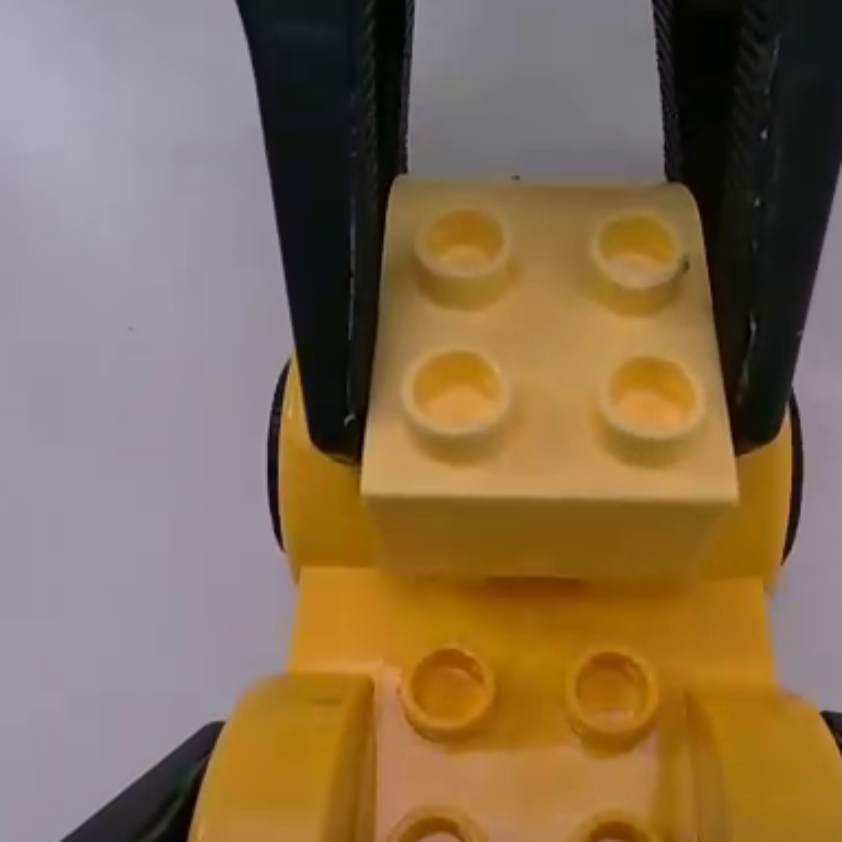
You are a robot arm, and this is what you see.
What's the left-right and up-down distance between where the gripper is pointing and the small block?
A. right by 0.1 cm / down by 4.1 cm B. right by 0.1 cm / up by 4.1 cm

B. right by 0.1 cm / up by 4.1 cm

